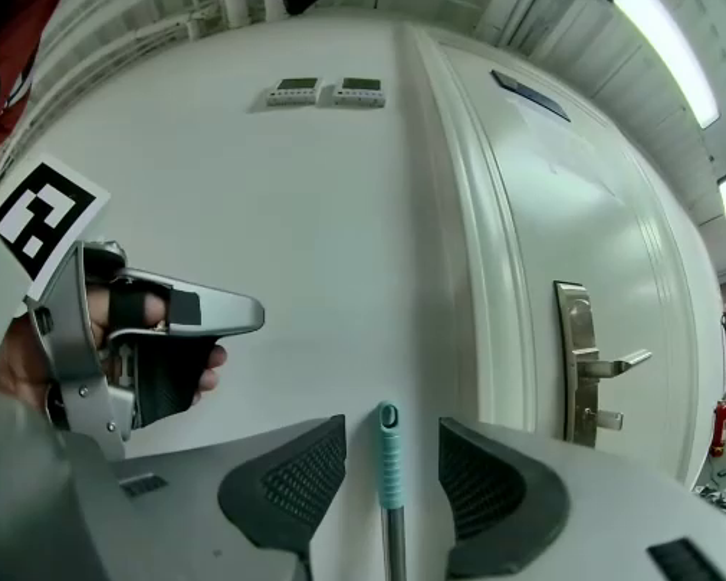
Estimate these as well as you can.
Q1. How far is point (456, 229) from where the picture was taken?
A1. Around 226 mm.

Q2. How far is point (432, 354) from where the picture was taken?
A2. Around 206 mm.

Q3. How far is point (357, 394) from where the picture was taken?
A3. Around 191 mm.

